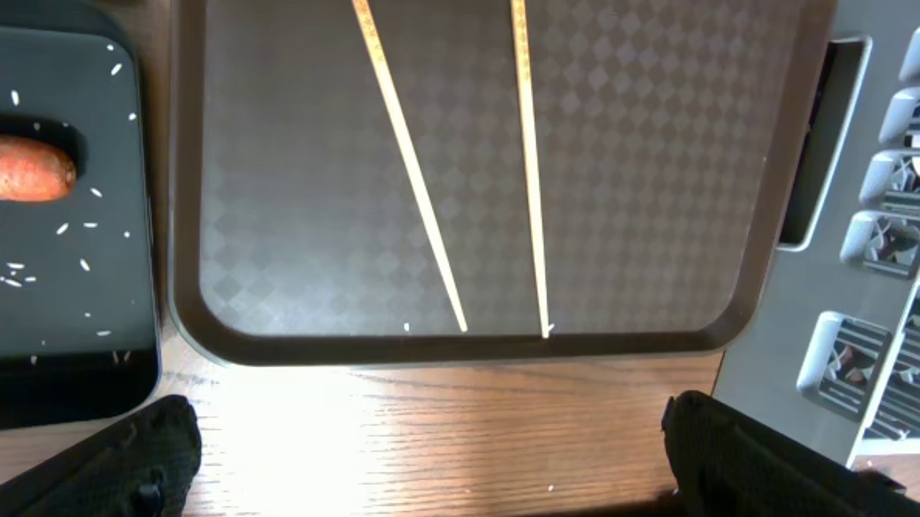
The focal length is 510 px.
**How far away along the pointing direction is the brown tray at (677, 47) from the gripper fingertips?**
roughly 28.1 cm

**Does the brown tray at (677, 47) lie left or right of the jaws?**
right

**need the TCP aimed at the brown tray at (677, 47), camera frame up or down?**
up

